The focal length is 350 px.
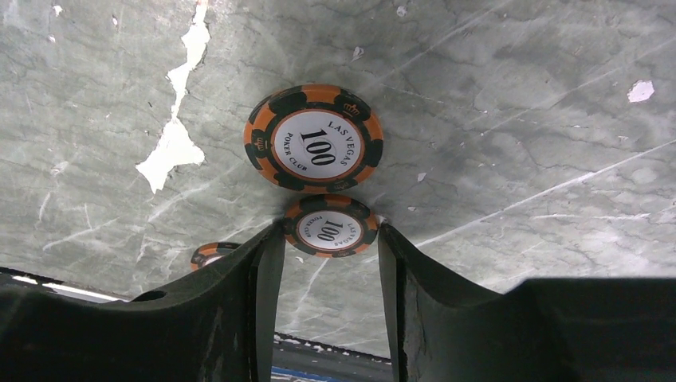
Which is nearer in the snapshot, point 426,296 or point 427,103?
point 426,296

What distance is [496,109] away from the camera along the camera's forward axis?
10.5 centimetres

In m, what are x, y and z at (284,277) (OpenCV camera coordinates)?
(-0.031, 0.046, 0.180)

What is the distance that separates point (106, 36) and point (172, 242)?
95 mm

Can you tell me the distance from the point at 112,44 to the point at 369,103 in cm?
7.3

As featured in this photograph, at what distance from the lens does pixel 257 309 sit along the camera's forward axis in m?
0.101

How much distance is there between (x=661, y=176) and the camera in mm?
124

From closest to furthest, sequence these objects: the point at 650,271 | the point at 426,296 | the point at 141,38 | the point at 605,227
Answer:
the point at 426,296
the point at 141,38
the point at 605,227
the point at 650,271

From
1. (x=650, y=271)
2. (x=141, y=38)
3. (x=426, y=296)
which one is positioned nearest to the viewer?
(x=426, y=296)

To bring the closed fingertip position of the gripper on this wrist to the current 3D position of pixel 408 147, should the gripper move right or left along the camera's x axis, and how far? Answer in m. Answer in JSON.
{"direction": "right", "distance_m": 0.027}

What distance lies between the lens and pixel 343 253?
15.4cm

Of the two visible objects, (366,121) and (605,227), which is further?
(605,227)

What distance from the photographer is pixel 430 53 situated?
0.093m

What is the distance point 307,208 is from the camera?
13.4 cm

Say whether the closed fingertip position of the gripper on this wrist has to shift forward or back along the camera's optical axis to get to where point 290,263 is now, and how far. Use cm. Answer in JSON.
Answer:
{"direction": "forward", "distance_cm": 2.0}

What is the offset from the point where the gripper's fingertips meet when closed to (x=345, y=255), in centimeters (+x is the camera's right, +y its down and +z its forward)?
(0.6, 1.1, 0.5)

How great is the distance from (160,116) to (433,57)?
85 millimetres

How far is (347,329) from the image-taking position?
0.225 m

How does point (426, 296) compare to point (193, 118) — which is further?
point (193, 118)

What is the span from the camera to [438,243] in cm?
15.6

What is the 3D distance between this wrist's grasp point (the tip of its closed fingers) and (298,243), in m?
0.015

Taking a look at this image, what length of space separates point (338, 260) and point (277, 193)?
52 mm

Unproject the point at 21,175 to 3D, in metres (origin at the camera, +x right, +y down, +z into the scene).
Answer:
(-0.122, -0.005, 0.129)

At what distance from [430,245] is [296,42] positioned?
0.105 m

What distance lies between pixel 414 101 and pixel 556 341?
0.084 metres

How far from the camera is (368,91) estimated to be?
102 millimetres

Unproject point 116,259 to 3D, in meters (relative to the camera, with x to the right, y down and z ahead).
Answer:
(-0.113, 0.035, 0.171)
